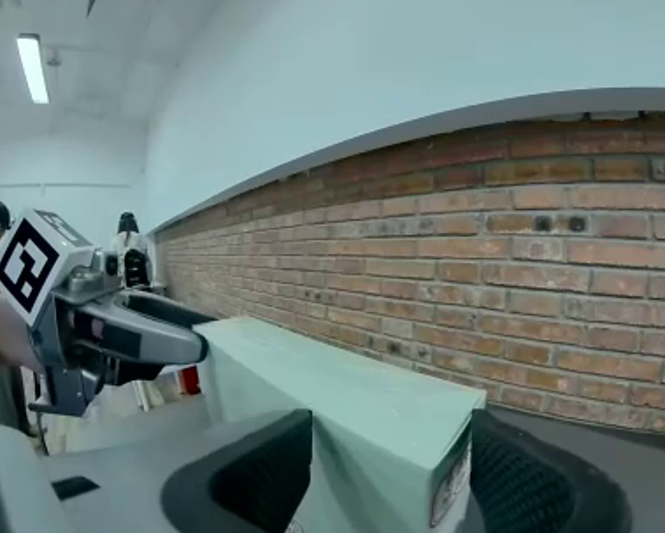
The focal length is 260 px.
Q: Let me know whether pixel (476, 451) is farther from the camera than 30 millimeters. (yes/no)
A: Yes
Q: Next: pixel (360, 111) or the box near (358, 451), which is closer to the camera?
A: The box near (358, 451)
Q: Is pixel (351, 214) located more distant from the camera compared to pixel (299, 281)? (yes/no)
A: No
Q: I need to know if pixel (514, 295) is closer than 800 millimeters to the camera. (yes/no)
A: Yes
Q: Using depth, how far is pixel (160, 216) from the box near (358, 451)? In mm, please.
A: About 2975 millimeters
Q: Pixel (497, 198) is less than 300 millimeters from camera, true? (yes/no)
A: No
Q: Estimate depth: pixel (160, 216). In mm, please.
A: About 2462 millimeters
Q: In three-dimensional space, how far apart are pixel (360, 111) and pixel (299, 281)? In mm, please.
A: About 662 millimeters
